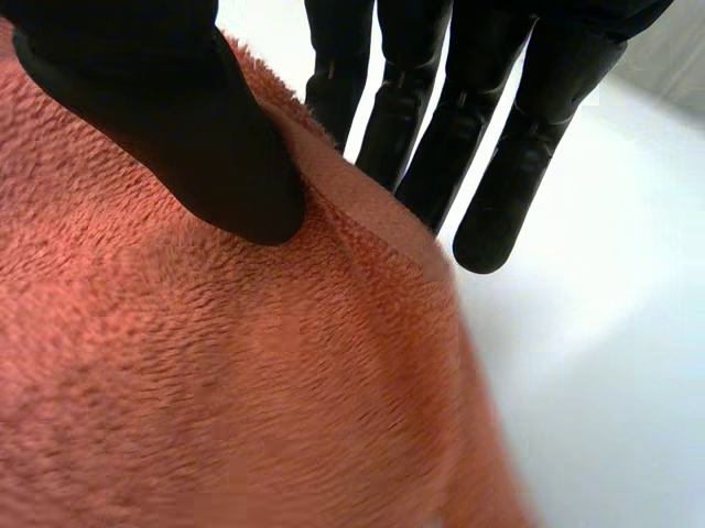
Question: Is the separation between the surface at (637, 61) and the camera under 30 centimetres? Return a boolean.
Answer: False

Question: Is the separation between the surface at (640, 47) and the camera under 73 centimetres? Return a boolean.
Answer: True

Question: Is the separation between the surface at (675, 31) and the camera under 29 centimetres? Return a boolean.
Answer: False

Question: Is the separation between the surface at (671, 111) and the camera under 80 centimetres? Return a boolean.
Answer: True

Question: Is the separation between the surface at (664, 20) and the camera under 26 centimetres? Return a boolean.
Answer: False

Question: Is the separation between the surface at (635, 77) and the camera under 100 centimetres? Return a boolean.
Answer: True

